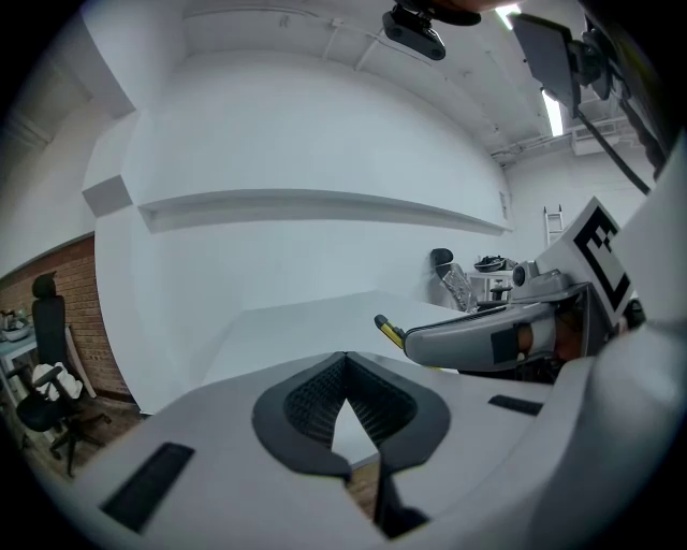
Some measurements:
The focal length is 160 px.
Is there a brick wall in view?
Yes, there is a section of brick wall on the left side.

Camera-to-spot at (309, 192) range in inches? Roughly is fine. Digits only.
37

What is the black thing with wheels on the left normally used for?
It is an office chair, normally used for sitting at a desk.

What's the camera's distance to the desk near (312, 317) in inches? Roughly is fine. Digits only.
31

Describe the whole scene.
A wide fisheye view shows a room with tall white walls and a large white surface in front of a dark gripper. A grey mechanical arm with a black-and-white marker near it is on the right. Office chairs and cluttered tables stand in the background.

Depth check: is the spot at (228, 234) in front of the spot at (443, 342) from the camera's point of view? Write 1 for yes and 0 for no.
0

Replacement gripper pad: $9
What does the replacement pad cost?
$9

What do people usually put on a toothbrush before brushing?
Toothpaste

